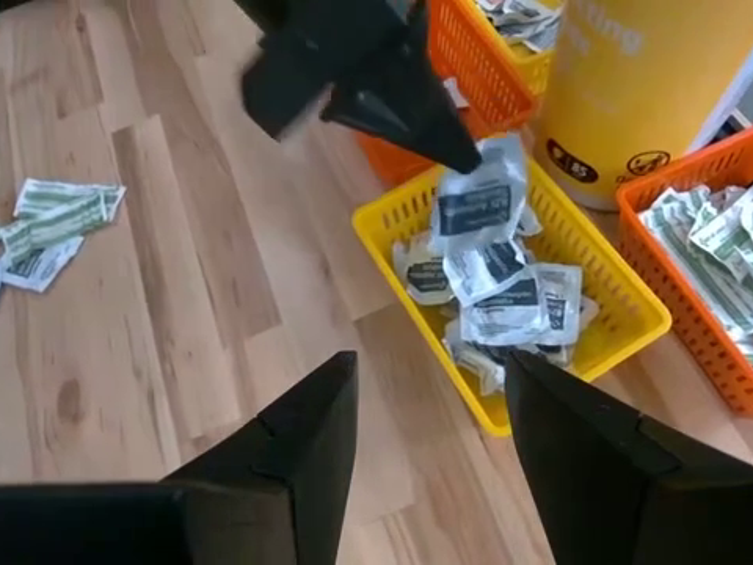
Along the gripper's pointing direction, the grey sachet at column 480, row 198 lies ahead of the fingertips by 14.7 centimetres.
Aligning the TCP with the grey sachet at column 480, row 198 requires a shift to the right.
